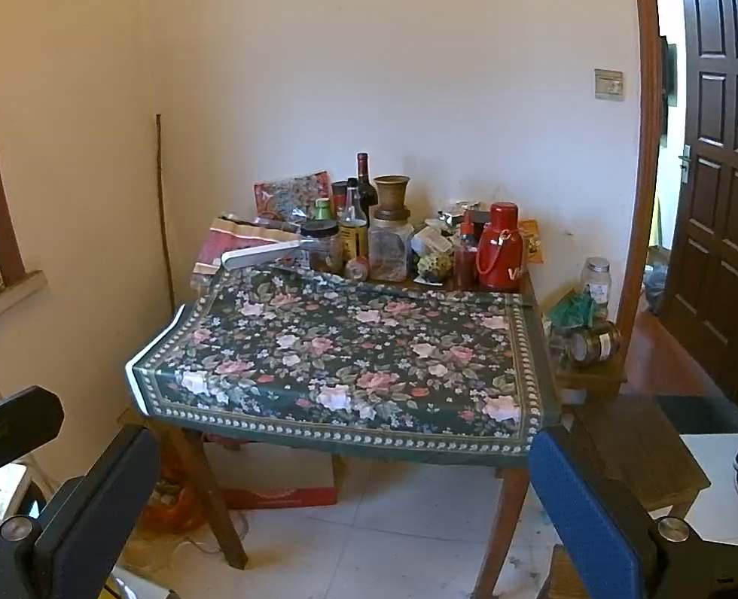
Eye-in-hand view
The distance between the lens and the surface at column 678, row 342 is 204.7cm.
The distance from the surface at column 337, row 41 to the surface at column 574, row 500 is 132.5cm.
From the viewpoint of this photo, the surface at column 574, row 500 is 9.0cm away.
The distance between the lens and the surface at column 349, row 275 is 110.0cm.
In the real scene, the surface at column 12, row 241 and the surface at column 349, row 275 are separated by 84.4cm, point to point.
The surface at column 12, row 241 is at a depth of 87.3cm.
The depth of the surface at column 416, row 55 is 113.8cm.
